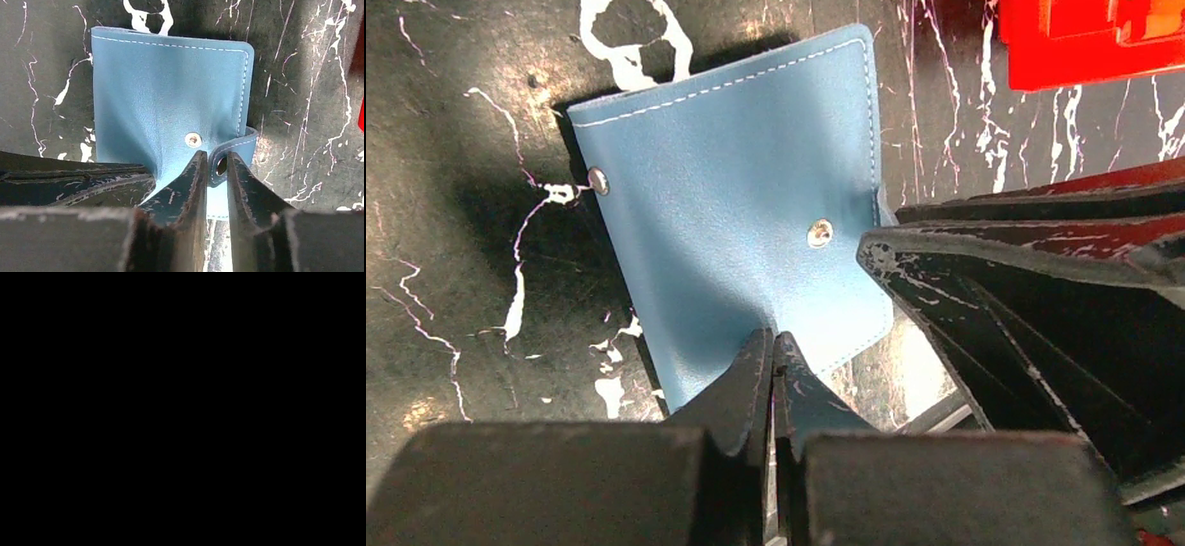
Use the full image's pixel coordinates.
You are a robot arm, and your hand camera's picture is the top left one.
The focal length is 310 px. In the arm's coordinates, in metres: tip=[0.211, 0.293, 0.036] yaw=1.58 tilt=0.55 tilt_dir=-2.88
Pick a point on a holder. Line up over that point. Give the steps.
Holder: pixel (164, 95)
Where the gripper would land: (218, 161)
Offset right in the picture ≈ -0.028 m
Offset up in the picture ≈ 0.030 m
Picture right, in the arm's axes = (cos(yaw), sin(yaw)) = (cos(1.58), sin(1.58)) = (-0.009, 1.000)
Picture up, in the arm's axes = (-sin(yaw), cos(yaw)) = (-1.000, -0.009)
Move = offset right · picture right + offset up · picture up = -0.028 · (-0.009, 1.000) + 0.030 · (-1.000, -0.009) = (-0.030, -0.028) m
New position = tip + move = (0.211, 0.293) + (-0.030, -0.028) = (0.181, 0.265) m
Distance to move = √((-0.030)² + (-0.028)²) = 0.041 m
Lined up already (within 0.02 m)? 0.041 ≥ 0.02, so no
